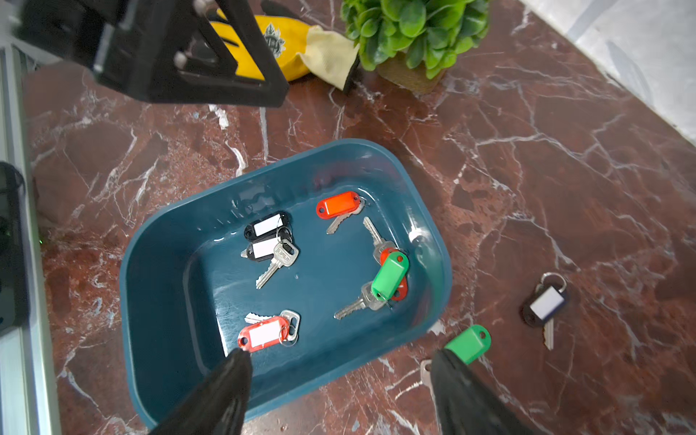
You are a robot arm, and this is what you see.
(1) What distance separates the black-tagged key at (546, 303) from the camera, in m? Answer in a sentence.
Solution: The camera is 0.23 metres from the black-tagged key at (546, 303).
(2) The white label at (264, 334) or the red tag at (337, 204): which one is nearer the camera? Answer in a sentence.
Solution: The nearer one is the white label.
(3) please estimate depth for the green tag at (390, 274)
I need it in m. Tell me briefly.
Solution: Close to 0.24 metres.
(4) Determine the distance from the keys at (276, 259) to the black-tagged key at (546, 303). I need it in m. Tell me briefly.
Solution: Close to 0.26 metres.
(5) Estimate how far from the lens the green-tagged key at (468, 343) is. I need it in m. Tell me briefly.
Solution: Around 0.22 metres.
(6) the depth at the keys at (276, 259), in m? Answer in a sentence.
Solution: I'd estimate 0.25 metres.
